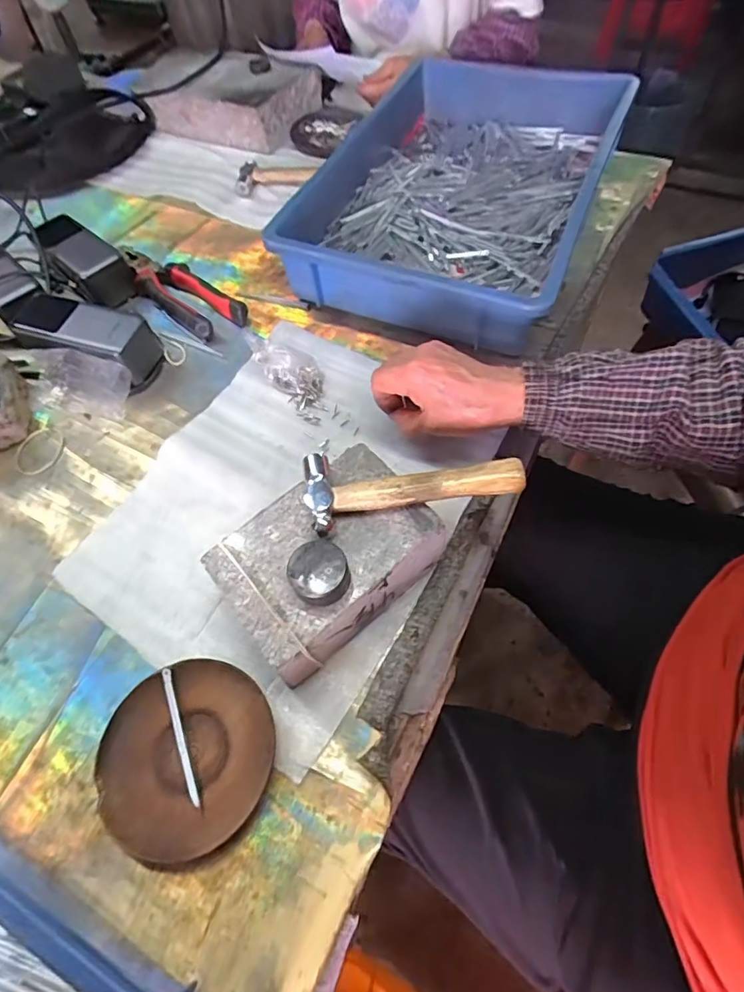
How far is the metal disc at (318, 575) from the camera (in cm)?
33.5
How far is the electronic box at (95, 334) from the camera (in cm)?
52.9
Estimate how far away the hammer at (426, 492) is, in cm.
36.7
